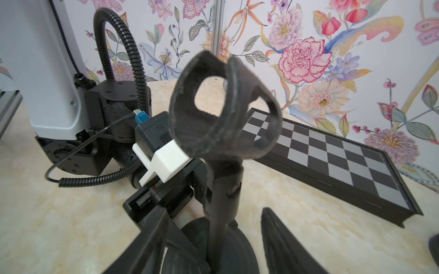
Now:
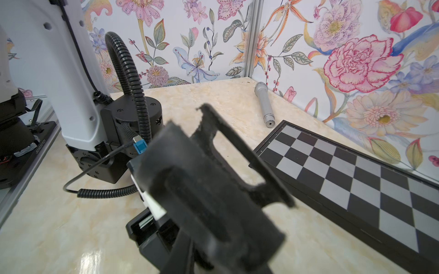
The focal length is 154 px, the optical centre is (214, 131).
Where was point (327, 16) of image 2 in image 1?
[278, 20]
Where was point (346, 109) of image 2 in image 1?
[297, 97]
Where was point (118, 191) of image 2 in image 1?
[106, 178]
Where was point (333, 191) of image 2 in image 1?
[296, 155]
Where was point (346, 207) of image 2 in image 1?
[306, 165]
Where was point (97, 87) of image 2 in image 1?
[79, 69]
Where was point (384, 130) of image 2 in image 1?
[324, 110]
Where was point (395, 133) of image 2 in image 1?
[331, 112]
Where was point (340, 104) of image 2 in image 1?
[292, 94]
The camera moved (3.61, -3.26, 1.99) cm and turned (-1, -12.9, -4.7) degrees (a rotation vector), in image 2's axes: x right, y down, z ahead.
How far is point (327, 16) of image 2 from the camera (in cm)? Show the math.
Match in image 1: (278, 20)
Lens distortion: small, but non-square pixels can throw off triangulation
Depth ≈ 42.1 cm
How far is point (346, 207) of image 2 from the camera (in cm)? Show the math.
Match in image 1: (306, 165)
Lens distortion: small
Corrected for the turn = (306, 165) rotated by (1, 12.9, 4.7) degrees = (357, 179)
Parallax in y = 179 - 207 = -28 px
Pixels from centre = 179 - 131 = 48 px
Depth = (focal length * move down - pixels from centre * move ahead) / parallax = (154 * (-3.26) - 48 * 1.99) / (-28) = (-502.04 - 95.52) / (-28) = -597.56 / (-28) = 21.3 cm
